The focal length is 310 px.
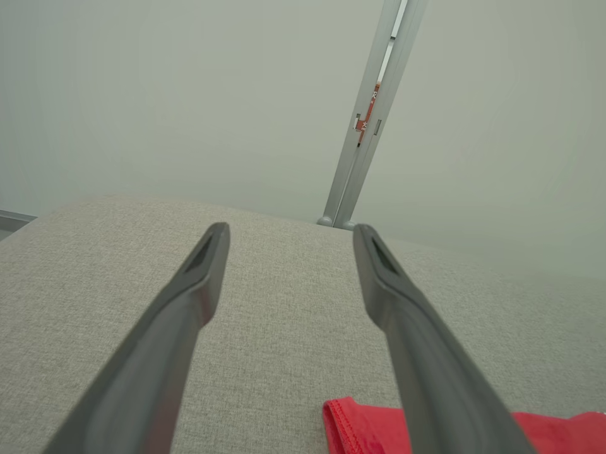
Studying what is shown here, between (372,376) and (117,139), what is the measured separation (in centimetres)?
74.3

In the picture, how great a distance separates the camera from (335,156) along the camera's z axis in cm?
73.6

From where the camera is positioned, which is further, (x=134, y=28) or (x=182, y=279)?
(x=134, y=28)

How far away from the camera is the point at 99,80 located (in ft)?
2.076

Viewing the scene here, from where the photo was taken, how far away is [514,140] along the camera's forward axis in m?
0.719

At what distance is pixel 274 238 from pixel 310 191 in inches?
15.18

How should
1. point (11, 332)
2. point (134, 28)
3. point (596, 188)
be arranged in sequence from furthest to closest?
point (596, 188) > point (134, 28) > point (11, 332)

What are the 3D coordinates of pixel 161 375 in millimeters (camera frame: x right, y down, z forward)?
(-29, 31, 62)

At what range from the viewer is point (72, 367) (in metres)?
0.207

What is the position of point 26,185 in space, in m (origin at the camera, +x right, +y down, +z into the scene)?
(-0.731, -0.110, 0.745)

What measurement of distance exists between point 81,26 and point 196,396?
0.757 metres

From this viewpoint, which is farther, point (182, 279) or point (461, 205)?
point (461, 205)

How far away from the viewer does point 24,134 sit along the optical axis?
68.2 centimetres

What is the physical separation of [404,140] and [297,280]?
518 millimetres

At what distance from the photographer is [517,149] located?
73.0 centimetres

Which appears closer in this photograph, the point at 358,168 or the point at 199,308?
the point at 199,308

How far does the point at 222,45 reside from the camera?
24.16 inches

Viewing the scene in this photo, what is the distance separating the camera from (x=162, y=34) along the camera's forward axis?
0.598 m

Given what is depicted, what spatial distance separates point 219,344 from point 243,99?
0.568 meters

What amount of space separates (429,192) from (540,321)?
0.447 m

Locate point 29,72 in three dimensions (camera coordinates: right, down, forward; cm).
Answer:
(-61.0, -34.7, 61.6)

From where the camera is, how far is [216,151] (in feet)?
2.361

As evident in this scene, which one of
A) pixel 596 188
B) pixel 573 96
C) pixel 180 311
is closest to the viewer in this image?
pixel 180 311
